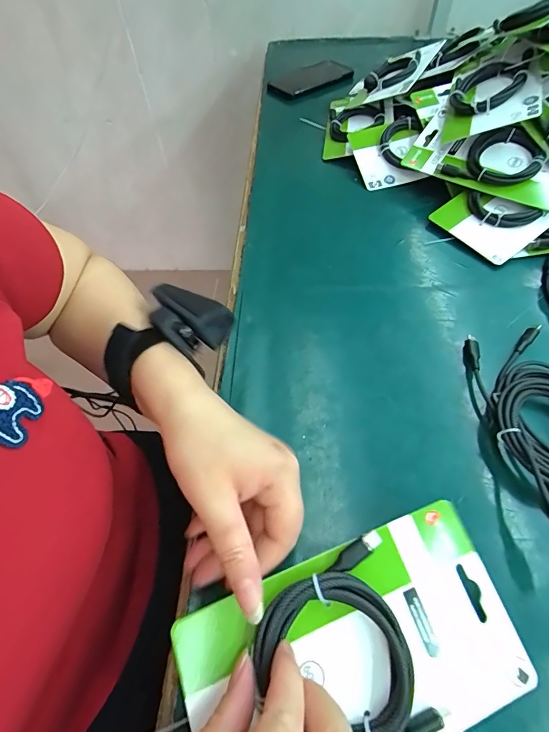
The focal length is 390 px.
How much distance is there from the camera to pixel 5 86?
105.4 cm

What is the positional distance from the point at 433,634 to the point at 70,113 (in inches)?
56.70

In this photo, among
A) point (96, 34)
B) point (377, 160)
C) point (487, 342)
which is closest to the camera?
point (487, 342)

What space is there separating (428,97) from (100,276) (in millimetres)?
492

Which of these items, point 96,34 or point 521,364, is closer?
point 521,364

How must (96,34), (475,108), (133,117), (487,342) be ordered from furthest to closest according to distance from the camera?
(133,117)
(96,34)
(475,108)
(487,342)

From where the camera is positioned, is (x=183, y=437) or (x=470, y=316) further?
(x=470, y=316)

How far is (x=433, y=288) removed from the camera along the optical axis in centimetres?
38.7

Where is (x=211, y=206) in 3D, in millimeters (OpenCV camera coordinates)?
(-210, -538, 1247)

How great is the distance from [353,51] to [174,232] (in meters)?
0.811

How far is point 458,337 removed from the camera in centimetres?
35.3

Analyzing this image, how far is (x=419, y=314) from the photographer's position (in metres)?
0.367

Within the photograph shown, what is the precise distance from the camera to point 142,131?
110.9cm

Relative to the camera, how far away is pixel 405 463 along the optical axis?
0.297 m

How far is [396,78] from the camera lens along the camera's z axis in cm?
55.6

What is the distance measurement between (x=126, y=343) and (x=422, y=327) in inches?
10.21

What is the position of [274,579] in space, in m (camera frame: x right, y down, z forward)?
(0.000, 0.120, 0.233)

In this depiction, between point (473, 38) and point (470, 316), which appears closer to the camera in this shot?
point (470, 316)

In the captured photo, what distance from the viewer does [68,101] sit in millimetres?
1075

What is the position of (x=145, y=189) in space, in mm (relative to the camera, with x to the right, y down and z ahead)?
(-439, -603, 1263)

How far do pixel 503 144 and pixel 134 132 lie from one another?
42.24 inches

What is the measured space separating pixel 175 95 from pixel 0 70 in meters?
0.505

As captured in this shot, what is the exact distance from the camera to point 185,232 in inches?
52.74
